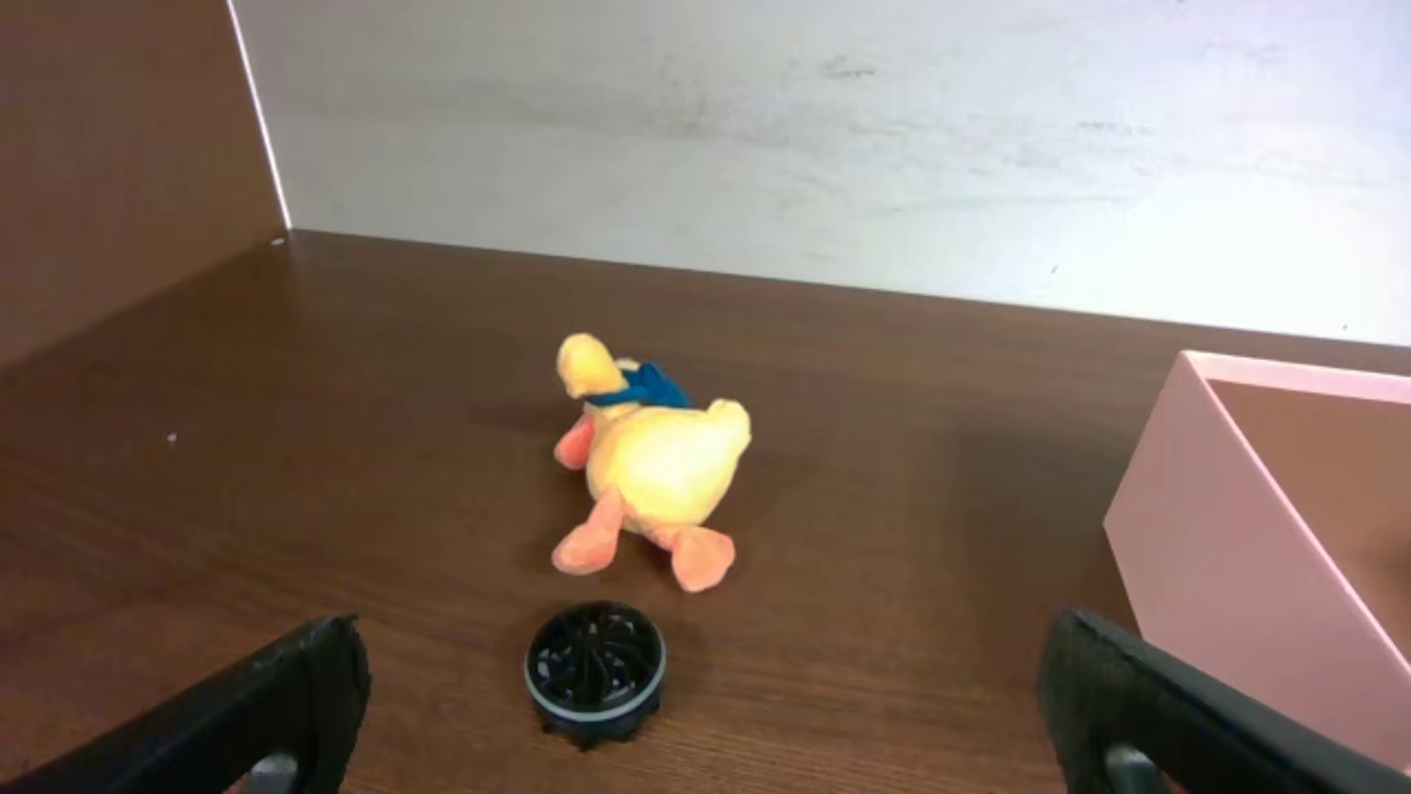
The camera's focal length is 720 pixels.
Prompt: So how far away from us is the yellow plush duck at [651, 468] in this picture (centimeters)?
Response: It's 32.0 centimeters away.

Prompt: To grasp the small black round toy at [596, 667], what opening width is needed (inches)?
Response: About 2.0 inches.

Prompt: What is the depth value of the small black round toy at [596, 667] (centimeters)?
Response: 25.8 centimeters or so.

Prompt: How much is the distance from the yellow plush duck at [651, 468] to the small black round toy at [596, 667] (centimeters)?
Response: It's about 9.2 centimeters.

